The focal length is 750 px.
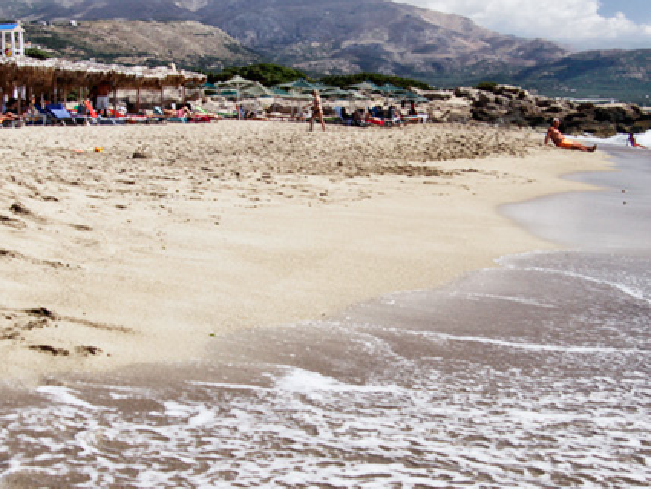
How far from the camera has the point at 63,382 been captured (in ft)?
11.4

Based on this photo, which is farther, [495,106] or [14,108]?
[495,106]

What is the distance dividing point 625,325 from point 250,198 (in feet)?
17.3

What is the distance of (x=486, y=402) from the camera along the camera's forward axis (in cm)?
342

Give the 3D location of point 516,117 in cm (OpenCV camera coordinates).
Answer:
(1153, -759, 4503)

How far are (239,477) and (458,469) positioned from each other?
801mm

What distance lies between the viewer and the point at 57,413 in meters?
3.14

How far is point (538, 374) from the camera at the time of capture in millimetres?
3827

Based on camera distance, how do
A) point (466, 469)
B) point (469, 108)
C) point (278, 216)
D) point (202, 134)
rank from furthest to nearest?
point (469, 108) > point (202, 134) > point (278, 216) > point (466, 469)

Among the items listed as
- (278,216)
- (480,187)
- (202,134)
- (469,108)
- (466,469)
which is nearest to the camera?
(466,469)

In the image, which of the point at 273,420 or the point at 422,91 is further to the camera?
the point at 422,91

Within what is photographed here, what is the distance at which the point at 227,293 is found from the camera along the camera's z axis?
5.04 metres

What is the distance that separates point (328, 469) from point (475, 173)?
1326 cm

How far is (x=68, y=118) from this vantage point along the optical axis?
88.5 feet

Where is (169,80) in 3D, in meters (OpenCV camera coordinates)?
(-7.29, -7.65, 36.08)

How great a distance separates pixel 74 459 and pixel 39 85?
28192 millimetres

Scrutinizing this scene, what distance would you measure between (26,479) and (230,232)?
4394 millimetres

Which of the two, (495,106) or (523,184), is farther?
(495,106)

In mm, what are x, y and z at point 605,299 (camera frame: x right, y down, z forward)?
(2102, 416, 5527)

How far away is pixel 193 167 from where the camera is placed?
12202mm

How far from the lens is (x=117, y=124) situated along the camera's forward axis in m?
28.4

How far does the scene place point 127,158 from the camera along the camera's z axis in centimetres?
1323

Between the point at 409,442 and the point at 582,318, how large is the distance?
97.6 inches
